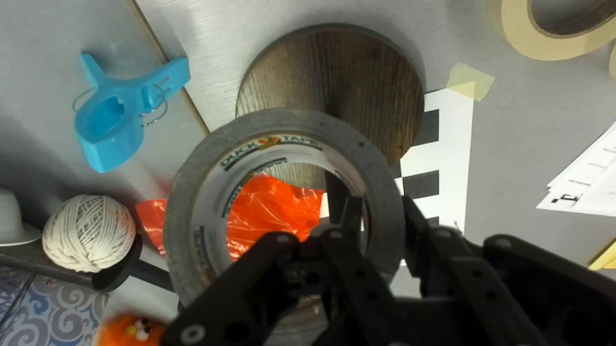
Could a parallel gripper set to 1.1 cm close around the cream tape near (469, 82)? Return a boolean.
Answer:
False
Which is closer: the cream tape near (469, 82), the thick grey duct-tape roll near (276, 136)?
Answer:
thick grey duct-tape roll
